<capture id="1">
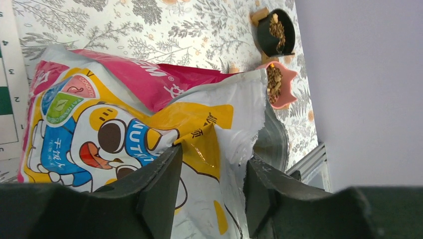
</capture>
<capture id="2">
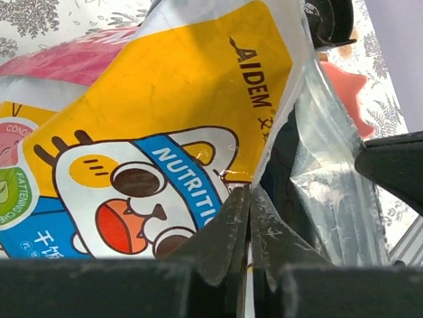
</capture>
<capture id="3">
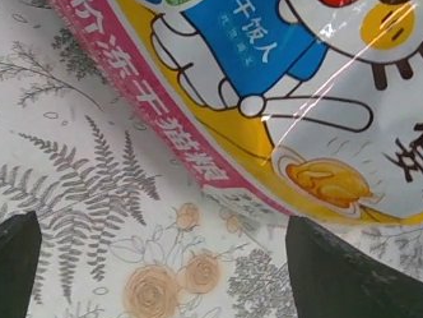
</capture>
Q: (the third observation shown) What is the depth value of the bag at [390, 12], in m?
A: 0.225
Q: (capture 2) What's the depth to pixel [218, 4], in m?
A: 0.145
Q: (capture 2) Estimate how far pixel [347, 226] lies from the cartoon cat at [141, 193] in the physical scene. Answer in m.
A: 0.097
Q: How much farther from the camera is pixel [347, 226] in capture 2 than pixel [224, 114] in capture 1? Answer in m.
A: 0.024
